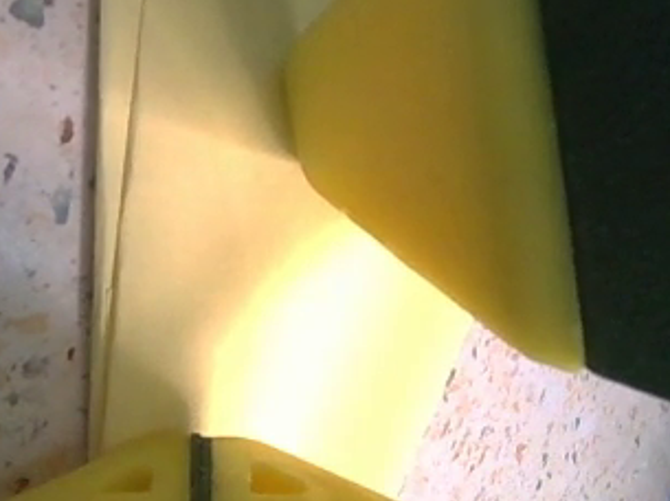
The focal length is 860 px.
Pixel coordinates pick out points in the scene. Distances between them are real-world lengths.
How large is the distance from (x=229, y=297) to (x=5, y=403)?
30 millimetres

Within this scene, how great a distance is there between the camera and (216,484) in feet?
0.26

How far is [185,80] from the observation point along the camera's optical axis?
8.5cm

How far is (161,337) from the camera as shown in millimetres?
91

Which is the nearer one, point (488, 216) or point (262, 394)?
point (488, 216)

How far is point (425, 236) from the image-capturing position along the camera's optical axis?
0.252ft

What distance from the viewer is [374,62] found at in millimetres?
77

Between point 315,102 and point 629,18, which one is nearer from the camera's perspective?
point 629,18

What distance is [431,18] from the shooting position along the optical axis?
6.7 cm

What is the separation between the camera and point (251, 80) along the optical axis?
9.3 centimetres

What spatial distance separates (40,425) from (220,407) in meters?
0.03

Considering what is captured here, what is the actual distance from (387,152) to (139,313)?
31 mm

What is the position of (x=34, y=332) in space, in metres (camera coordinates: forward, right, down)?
(0.078, -0.028, 0.008)

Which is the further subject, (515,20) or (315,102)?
(315,102)

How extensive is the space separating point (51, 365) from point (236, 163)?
0.03 metres

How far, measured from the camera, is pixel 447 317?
0.15m

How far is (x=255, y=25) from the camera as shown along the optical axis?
9.1cm

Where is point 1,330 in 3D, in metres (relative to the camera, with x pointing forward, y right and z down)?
(0.075, -0.030, 0.007)

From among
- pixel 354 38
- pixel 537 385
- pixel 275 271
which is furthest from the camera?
pixel 537 385

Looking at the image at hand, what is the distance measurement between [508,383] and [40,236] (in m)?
0.12

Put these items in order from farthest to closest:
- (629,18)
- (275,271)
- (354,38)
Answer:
(275,271) > (354,38) > (629,18)

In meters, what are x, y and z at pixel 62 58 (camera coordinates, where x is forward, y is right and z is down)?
(0.072, -0.024, -0.017)

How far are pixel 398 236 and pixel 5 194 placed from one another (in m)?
0.04
